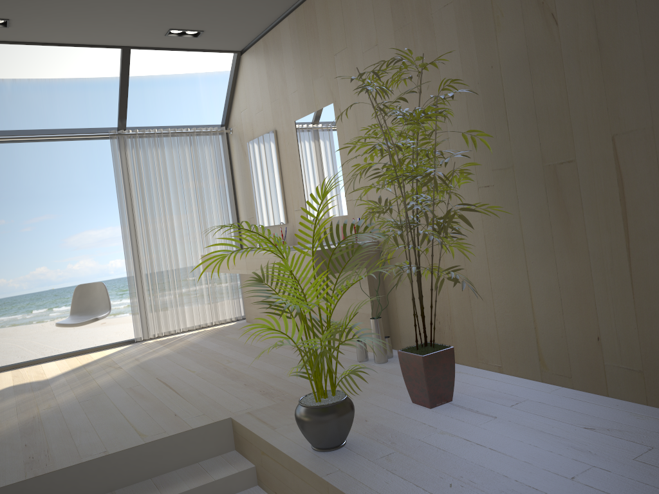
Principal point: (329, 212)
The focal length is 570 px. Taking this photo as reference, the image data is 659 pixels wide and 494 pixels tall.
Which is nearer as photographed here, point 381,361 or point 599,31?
point 599,31

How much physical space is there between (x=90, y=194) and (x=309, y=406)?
46.4 ft

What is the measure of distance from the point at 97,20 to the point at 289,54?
5.06ft

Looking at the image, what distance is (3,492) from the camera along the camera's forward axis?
2.46 metres

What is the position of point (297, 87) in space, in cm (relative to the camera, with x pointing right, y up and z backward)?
(-27, 106, -481)

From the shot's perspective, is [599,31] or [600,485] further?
[599,31]

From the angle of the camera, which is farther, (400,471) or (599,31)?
(599,31)

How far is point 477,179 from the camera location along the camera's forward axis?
3153 mm

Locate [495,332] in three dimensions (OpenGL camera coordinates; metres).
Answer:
(0.92, -0.66, -3.15)

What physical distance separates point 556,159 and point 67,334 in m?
14.6

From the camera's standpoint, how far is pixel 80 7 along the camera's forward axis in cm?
420

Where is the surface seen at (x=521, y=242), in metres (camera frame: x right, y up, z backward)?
(0.99, -0.15, -2.93)

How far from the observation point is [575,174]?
2.62 m

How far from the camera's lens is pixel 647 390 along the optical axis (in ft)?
7.98

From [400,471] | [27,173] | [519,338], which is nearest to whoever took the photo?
[400,471]

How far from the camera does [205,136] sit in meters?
6.05

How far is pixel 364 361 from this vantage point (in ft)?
12.4

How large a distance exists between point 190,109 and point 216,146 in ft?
34.1

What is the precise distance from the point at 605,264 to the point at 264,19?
354 cm

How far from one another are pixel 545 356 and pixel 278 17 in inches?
138

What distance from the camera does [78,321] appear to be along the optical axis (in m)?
4.84

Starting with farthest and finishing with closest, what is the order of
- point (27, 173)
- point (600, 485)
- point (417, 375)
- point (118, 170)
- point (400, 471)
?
1. point (27, 173)
2. point (118, 170)
3. point (417, 375)
4. point (400, 471)
5. point (600, 485)

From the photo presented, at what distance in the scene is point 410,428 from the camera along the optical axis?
8.27ft
